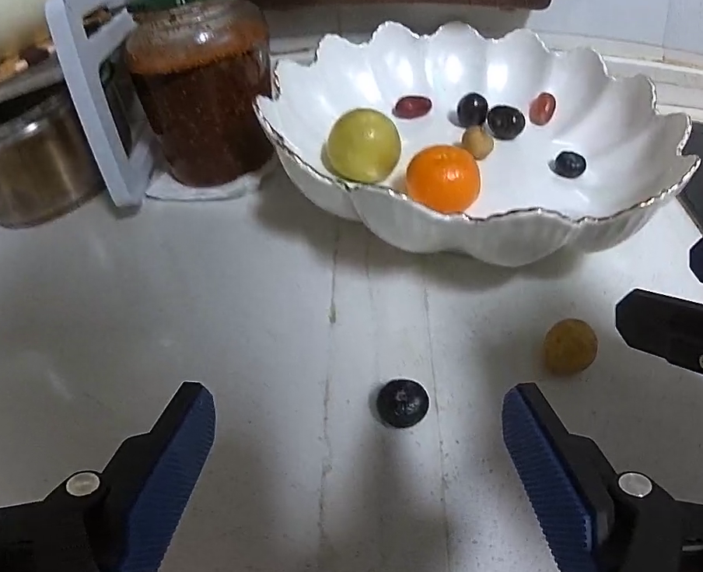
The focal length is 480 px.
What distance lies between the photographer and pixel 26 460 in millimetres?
191

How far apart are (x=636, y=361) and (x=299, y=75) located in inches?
11.28

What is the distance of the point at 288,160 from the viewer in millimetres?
226

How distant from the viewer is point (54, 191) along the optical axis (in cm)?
31.6

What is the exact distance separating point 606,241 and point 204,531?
0.228m

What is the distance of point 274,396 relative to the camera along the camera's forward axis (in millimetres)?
216

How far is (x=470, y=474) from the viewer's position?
18.3cm

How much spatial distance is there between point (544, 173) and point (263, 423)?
0.244m

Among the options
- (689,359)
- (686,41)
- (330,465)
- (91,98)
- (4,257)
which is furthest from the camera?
(686,41)

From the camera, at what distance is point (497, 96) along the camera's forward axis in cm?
37.7

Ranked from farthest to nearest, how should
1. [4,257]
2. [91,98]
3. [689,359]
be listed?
[4,257] > [91,98] > [689,359]

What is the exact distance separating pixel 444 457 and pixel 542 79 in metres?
0.326

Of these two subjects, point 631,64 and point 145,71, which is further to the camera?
point 631,64

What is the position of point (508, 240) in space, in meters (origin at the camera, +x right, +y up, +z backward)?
(0.069, 0.019, -0.202)

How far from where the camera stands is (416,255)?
0.895 feet

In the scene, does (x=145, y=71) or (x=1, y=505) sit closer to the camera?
(x=1, y=505)

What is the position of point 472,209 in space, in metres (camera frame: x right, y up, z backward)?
(0.074, 0.046, -0.284)

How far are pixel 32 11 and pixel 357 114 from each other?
247mm

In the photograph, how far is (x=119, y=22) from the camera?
10.96 inches

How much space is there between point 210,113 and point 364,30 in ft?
0.626

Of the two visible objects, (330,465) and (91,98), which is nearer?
(330,465)

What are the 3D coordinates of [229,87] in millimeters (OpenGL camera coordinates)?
(-79, 127, -283)

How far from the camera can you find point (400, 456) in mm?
192
